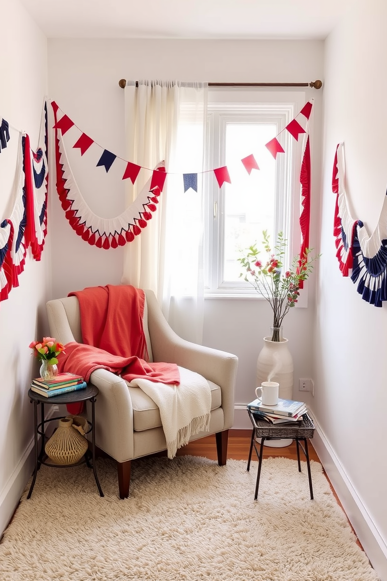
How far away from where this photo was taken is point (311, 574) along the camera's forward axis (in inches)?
86.2

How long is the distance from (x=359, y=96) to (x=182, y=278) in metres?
1.49

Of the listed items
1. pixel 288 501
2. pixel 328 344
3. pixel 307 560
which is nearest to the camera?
pixel 307 560

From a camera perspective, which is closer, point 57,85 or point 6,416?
point 6,416

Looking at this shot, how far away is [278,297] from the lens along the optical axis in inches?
137

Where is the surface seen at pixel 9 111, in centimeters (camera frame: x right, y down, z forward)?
(-87, -84, 256)

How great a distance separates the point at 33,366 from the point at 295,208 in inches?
74.5

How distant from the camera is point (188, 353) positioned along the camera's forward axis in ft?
10.5

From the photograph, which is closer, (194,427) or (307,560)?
(307,560)

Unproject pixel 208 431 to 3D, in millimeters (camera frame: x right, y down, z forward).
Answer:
(78, 753, 2961)

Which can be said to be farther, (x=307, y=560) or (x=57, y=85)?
(x=57, y=85)

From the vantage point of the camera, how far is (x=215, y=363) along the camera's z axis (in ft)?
10.1

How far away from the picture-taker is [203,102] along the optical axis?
11.1ft

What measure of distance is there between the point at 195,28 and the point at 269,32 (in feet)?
1.48

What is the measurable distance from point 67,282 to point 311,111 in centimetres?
189

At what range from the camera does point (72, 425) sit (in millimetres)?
2871

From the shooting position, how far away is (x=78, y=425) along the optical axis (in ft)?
9.65

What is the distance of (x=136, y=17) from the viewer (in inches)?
118

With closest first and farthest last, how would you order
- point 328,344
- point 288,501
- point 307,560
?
point 307,560
point 288,501
point 328,344

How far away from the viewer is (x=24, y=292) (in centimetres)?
285

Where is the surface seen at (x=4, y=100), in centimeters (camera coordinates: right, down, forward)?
(-87, -87, 247)

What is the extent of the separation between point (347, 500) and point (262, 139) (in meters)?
2.21

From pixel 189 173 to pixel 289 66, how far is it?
919mm
